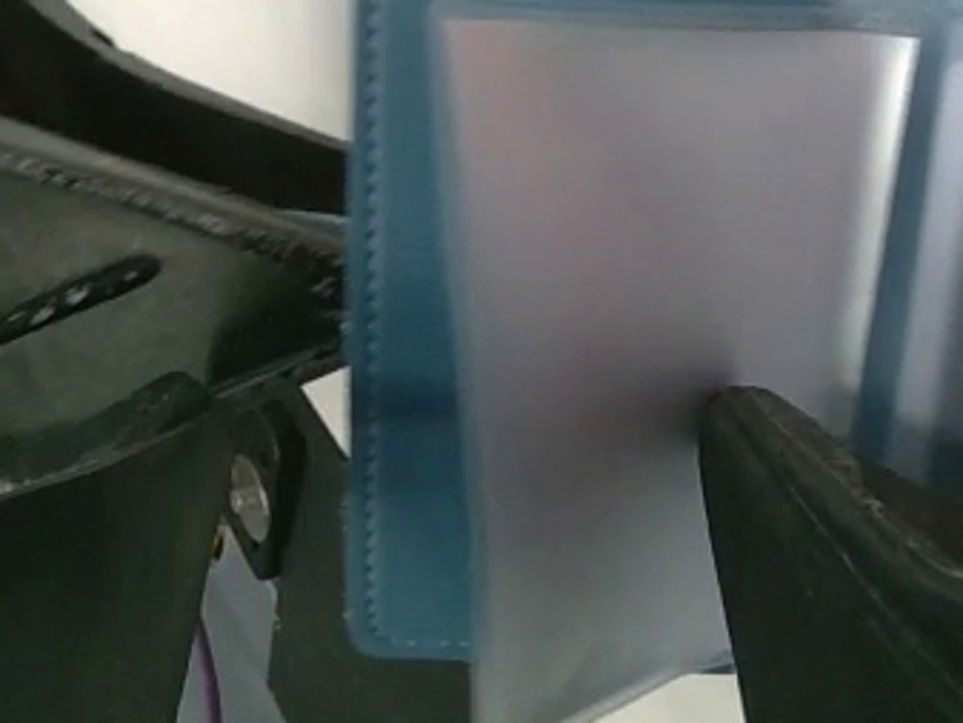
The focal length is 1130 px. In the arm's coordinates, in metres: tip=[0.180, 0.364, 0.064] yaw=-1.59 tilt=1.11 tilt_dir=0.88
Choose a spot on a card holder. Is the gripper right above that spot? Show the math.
Card holder: at (401, 304)
Spot straight below the gripper: (459, 406)
Offset right in the image ≈ 0.002 m
Offset up in the image ≈ 0.016 m
Image right, in the arm's axes = (cos(yaw), sin(yaw)) = (cos(-1.59), sin(-1.59)) = (-0.019, -1.000)
Image up, in the arm's axes = (-sin(yaw), cos(yaw)) = (1.000, -0.019)
Move = offset right · image right + offset up · image up = 0.002 · (-0.019, -1.000) + 0.016 · (1.000, -0.019) = (0.016, -0.002) m
Goal = tip + move = (0.180, 0.364) + (0.016, -0.002) = (0.196, 0.362) m
Distance to move = √(0.016² + (-0.002)²) = 0.016 m
Lined up (within 0.02 m)? 0.016 < 0.02, so yes
